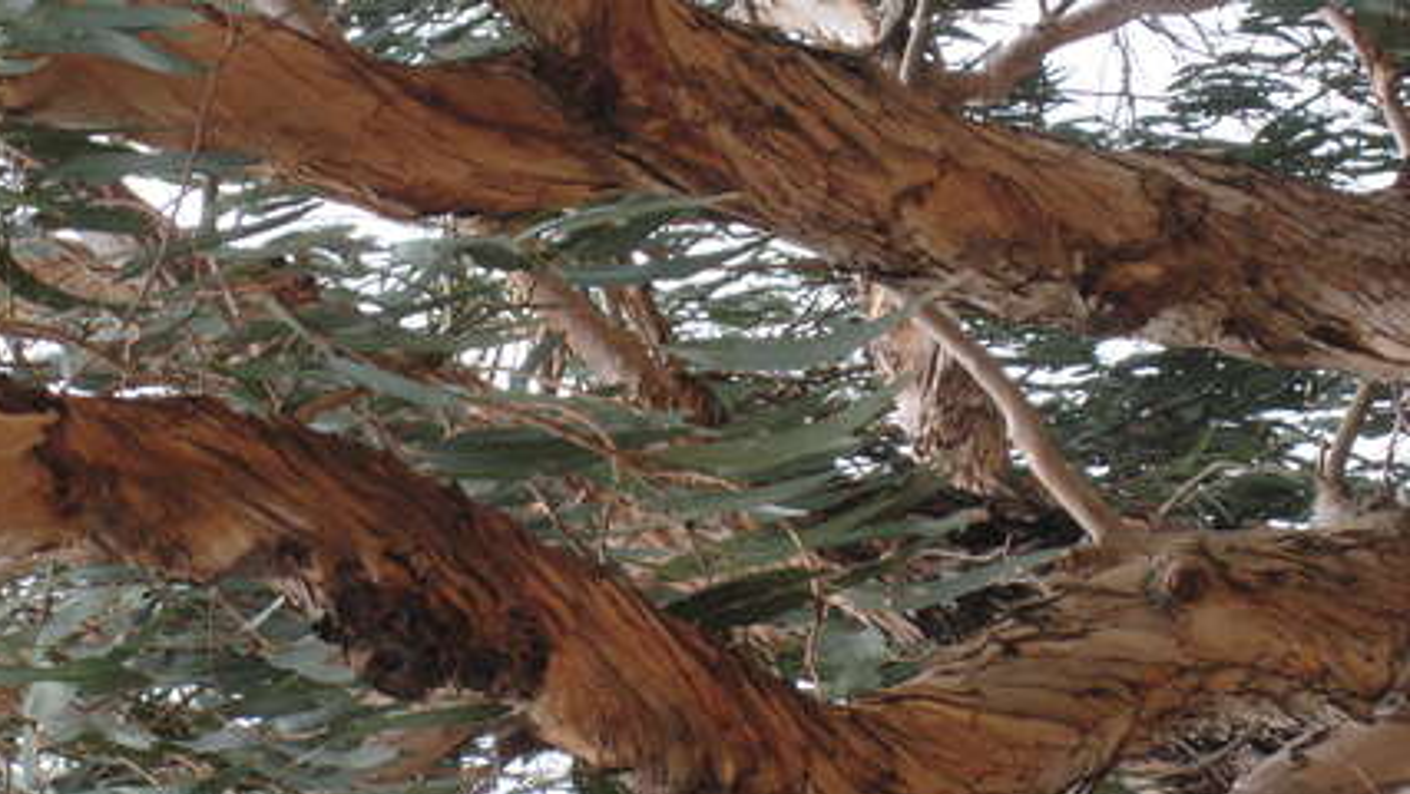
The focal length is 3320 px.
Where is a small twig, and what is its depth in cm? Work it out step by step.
Pixel: (1027, 428)
Edges: (928, 302), (1113, 540)
Apparent size = √((1113 - 928)² + (540 - 302)²) = 301 px
Physical size ≈ 32.7 cm
Distance from the camera = focal length × physical size / apparent size = 3320 × 32.7 / 301 = 360.7 cm
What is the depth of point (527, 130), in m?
3.015
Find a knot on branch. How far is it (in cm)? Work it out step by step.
Pixel: (428, 640)
Edges: (322, 603), (541, 673)
Apparent size = √((541 - 322)² + (673 - 603)²) = 230 px
Physical size ≈ 18.5 cm
Distance from the camera = focal length × physical size / apparent size = 3320 × 18.5 / 230 = 267.0 cm
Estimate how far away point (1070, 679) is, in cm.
323.3
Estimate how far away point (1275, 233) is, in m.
3.561
